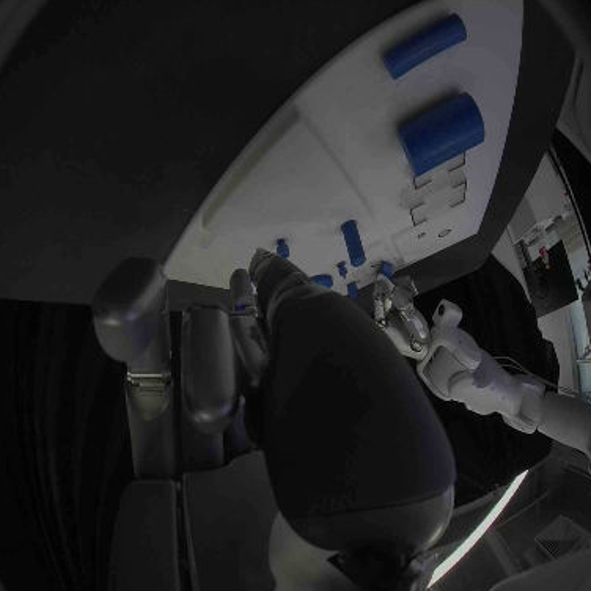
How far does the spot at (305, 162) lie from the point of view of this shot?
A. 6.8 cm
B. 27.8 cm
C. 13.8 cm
C.
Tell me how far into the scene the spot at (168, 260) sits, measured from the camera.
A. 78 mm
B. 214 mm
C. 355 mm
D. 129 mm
B.
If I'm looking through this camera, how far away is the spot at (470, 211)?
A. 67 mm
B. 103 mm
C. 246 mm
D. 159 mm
C.
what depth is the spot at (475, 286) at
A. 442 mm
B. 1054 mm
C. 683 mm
B.
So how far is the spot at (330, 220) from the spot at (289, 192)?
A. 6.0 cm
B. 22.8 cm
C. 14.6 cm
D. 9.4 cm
A.
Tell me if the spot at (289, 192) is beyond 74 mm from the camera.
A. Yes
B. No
A.
